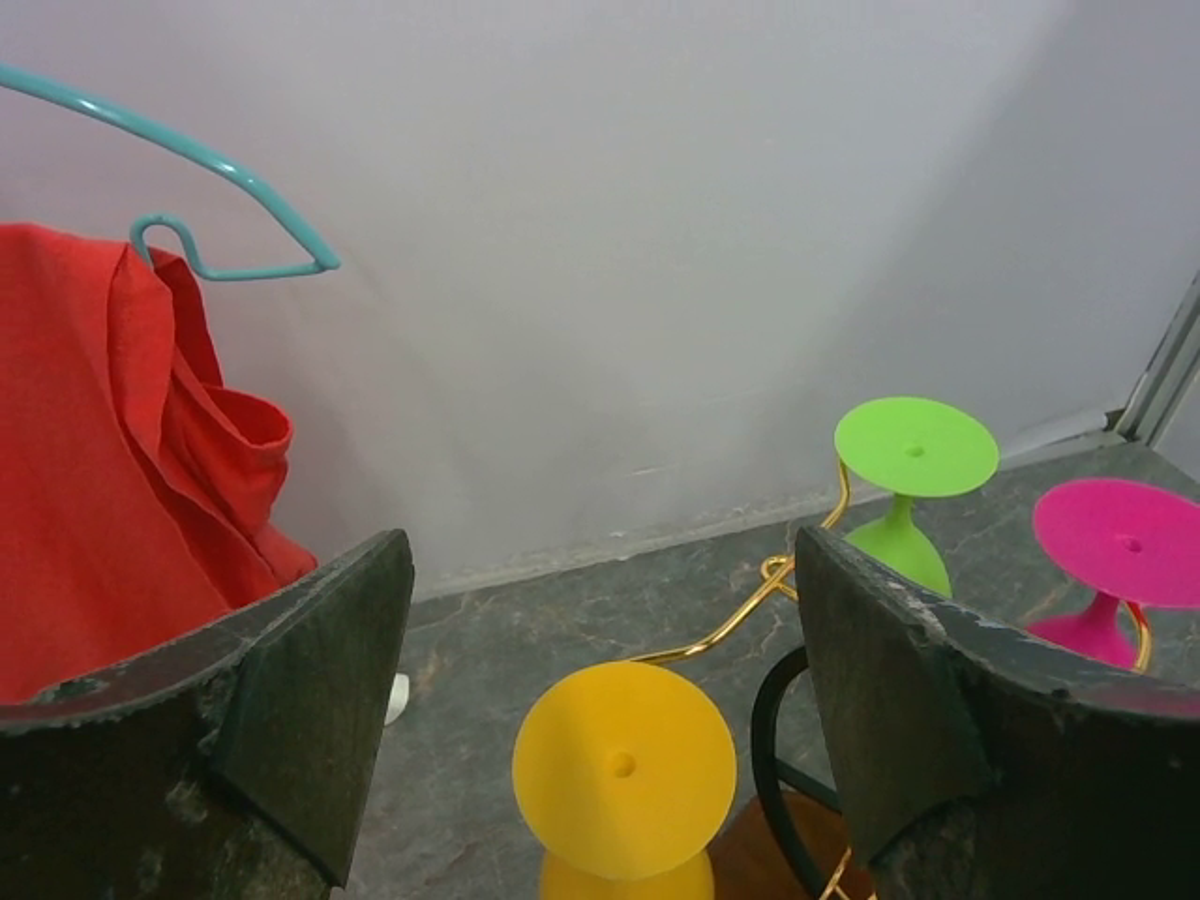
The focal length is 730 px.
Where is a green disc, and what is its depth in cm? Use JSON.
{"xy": [910, 445], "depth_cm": 37.1}
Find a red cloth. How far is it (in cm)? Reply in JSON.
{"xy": [143, 469], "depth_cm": 32.5}
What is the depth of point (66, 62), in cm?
35.9
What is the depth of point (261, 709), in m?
0.08
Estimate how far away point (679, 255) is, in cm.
50.9
